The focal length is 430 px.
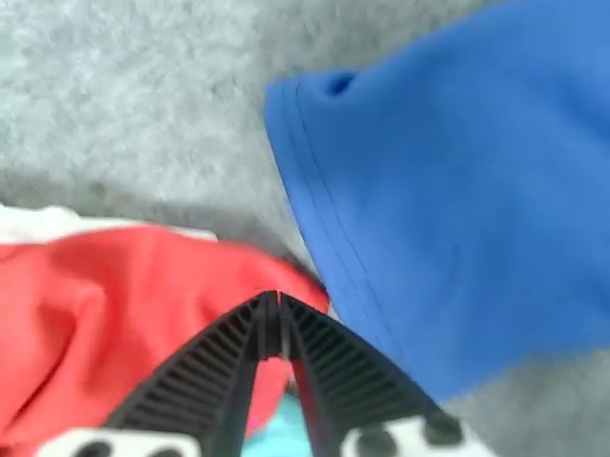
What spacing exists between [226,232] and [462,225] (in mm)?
103

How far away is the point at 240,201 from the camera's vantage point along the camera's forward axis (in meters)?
0.194

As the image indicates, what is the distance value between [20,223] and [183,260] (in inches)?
2.91

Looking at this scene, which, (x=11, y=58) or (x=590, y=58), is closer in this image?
(x=590, y=58)

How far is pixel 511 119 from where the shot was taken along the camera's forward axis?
16.8 centimetres

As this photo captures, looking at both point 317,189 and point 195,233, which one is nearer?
point 317,189

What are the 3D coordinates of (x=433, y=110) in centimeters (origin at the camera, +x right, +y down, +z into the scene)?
(5.0, -4.6, 16.7)

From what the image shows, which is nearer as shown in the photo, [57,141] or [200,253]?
[200,253]

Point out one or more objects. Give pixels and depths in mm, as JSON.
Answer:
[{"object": "red shirt", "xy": [113, 313], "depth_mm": 167}]

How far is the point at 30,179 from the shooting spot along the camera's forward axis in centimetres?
20.1

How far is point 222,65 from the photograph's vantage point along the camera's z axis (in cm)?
18.4

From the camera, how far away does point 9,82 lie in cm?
19.3

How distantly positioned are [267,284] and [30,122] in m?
0.131

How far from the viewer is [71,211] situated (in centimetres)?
20.2

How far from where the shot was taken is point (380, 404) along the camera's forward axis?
3.25 inches

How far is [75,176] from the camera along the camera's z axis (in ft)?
0.653

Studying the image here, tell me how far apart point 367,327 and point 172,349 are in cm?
8.2

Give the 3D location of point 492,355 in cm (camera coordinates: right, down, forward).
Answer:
(7.9, 5.3, 18.1)
